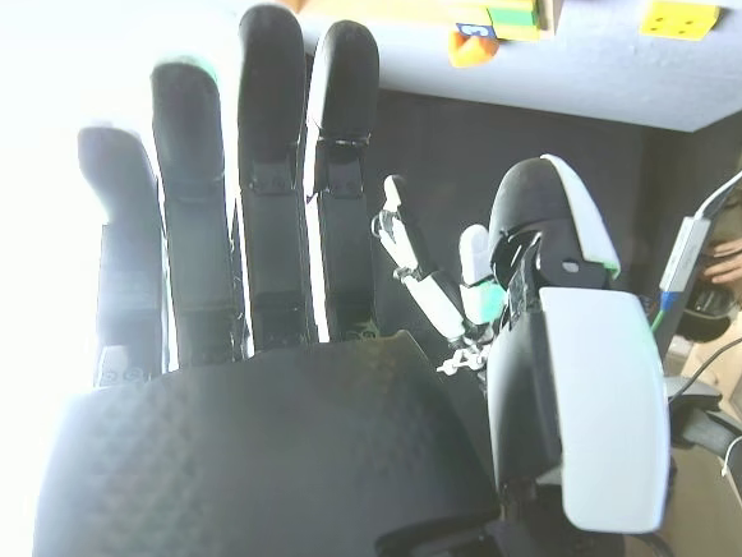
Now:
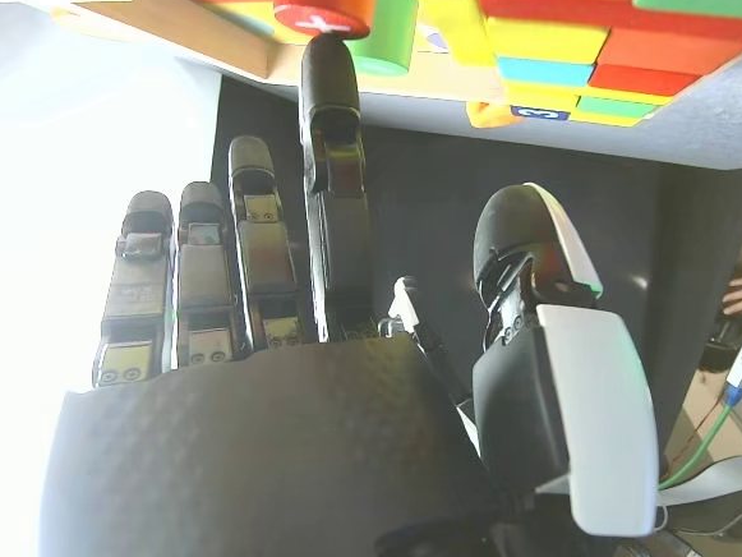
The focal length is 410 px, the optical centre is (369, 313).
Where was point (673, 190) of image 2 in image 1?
[659, 164]
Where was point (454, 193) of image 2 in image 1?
[456, 153]
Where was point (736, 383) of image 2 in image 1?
[669, 286]
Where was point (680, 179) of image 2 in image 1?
[665, 153]
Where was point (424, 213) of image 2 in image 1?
[429, 171]
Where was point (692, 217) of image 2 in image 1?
[677, 189]
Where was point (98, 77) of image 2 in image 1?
[178, 23]
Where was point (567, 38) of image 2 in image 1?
out of view
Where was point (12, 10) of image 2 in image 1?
out of view
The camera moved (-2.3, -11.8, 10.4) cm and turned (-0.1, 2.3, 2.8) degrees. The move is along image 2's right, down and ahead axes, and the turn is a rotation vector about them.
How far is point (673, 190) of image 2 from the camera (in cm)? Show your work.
In image 1: (659, 164)
Lens distortion: too large to triangulate
Depth ≈ 80.3 cm
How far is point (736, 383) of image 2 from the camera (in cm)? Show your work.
In image 1: (669, 286)
Lens distortion: too large to triangulate
Depth ≈ 37.3 cm
